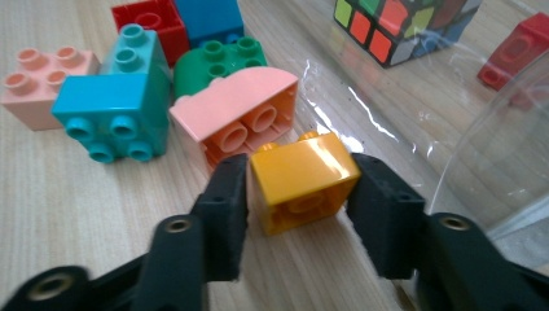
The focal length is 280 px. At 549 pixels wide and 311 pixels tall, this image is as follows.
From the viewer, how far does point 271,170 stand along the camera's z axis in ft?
0.260

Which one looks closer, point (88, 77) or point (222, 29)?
point (88, 77)

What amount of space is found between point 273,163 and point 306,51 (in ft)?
0.366

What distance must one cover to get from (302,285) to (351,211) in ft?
0.115

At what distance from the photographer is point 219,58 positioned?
133 millimetres

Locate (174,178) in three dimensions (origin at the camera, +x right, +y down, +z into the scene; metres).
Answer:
(-0.044, 0.010, 0.123)

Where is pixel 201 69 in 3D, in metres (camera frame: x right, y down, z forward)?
(-0.034, -0.040, 0.131)

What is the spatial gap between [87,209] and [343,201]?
0.334ft

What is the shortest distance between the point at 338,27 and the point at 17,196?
0.626 ft

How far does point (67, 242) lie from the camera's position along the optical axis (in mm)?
107

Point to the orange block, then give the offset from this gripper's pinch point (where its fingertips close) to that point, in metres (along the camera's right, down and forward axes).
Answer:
(302, 179), offset (-0.001, 0.000, -0.034)

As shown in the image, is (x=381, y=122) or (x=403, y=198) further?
(x=381, y=122)

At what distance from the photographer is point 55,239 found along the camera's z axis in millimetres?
108

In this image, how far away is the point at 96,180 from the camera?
0.121m

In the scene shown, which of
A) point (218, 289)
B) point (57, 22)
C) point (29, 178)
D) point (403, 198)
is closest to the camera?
point (403, 198)

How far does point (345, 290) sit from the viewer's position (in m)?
0.101

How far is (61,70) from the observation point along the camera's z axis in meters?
0.122

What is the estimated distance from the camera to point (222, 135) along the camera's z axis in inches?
4.17
